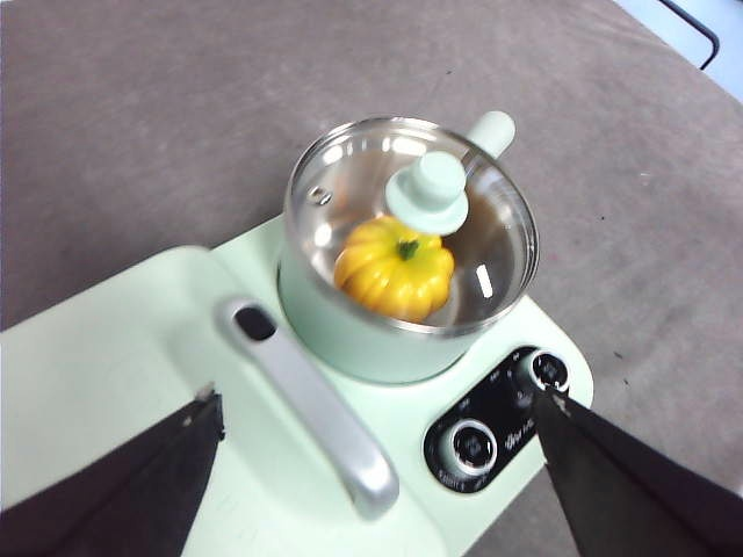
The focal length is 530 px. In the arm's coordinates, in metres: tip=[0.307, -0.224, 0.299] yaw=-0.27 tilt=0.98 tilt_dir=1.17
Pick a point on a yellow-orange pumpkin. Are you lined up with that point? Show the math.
Yellow-orange pumpkin: pixel (396, 266)
Going straight down, the gripper lands at: (316, 539)
Offset right in the picture ~ 0.036 m
Offset up in the picture ~ 0.148 m
Picture right, in the arm's axes = (cos(yaw), sin(yaw)) = (cos(-0.27), sin(-0.27)) = (0.964, -0.267)
Picture up, in the arm's axes = (-sin(yaw), cos(yaw)) = (0.267, 0.964)
Move = offset right * picture right + offset up * picture up = 0.036 * (0.964, -0.267) + 0.148 * (0.267, 0.964) = (0.074, 0.133) m
Target = tip + move = (0.307, -0.224) + (0.074, 0.133) = (0.381, -0.091) m
Distance to move = sqrt(0.074**2 + 0.133**2) = 0.152 m
Lined up (within 0.02 m)? 0.152 >= 0.02, so no
